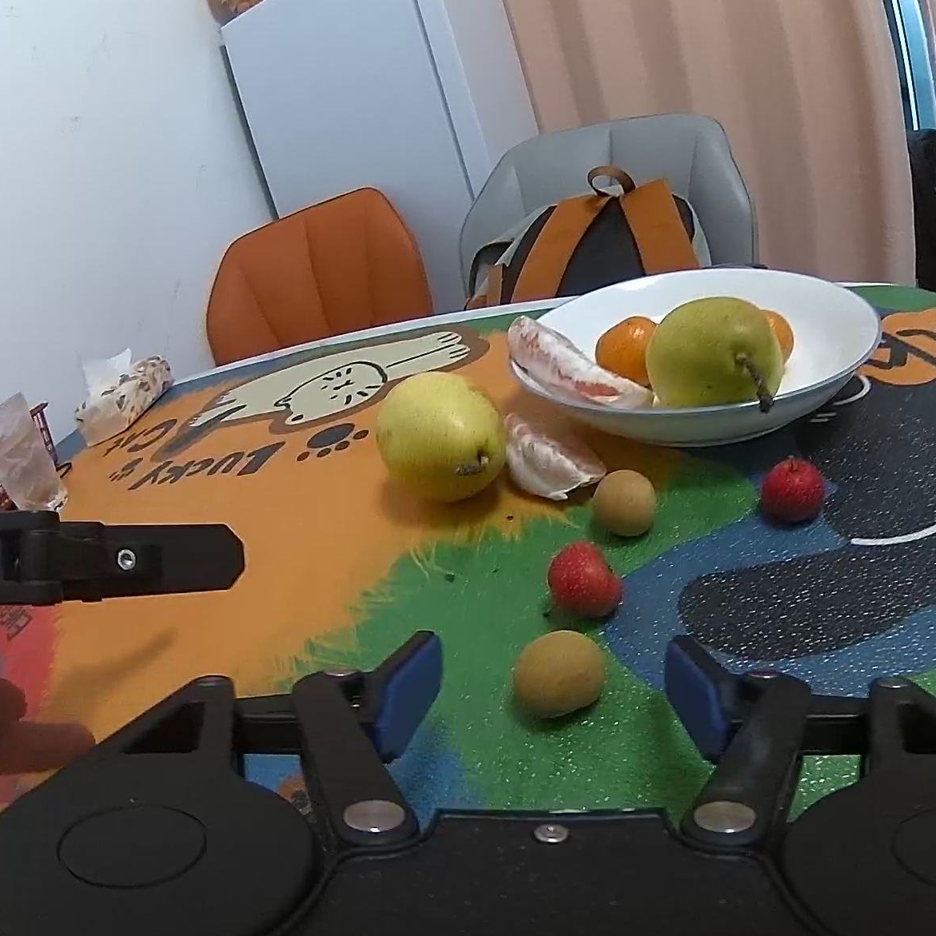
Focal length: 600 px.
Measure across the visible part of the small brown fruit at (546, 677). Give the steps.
True size ≈ 2.8 cm
Edges: (514, 691), (602, 655)
Size in pixels = √((602 − 514)² + (691 − 655)²) = 95 px
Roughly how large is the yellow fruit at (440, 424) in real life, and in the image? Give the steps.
True size ≈ 6.0 cm
Edges: (440, 372), (440, 500)
Size in pixels = 500 − 372 = 128 px
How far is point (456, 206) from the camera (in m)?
1.078
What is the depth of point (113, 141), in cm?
74.4
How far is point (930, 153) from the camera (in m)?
1.142
